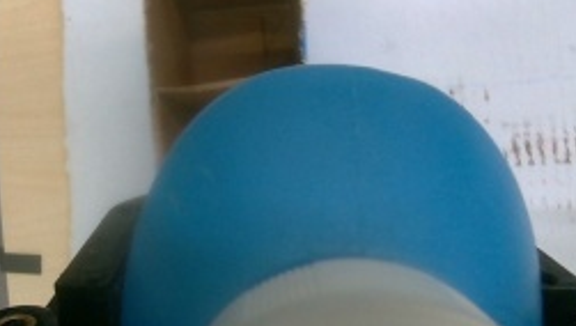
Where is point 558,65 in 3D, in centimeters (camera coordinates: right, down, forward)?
(25.0, -8.9, 49.1)

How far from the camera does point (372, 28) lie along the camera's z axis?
49.1 cm

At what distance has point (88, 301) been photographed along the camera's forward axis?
0.082m

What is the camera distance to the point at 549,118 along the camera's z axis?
49.2 cm

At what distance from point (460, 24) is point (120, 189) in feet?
1.187

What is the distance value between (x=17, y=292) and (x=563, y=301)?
1.761 feet

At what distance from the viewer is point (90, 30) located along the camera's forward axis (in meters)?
0.480

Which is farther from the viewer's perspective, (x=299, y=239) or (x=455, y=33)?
(x=455, y=33)

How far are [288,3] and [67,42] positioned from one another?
0.217 metres

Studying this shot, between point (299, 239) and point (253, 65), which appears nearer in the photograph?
point (299, 239)

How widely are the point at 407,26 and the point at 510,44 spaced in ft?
0.318

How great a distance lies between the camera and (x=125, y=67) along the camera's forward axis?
0.481 m

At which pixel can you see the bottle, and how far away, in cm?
(333, 221), 7.6 cm

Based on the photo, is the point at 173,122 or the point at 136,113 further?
the point at 136,113

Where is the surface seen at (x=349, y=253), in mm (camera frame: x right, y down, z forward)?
(9, 13, 74)

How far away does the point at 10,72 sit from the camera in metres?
0.487

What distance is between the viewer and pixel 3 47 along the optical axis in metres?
0.487

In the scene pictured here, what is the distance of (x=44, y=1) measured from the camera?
1.589 feet
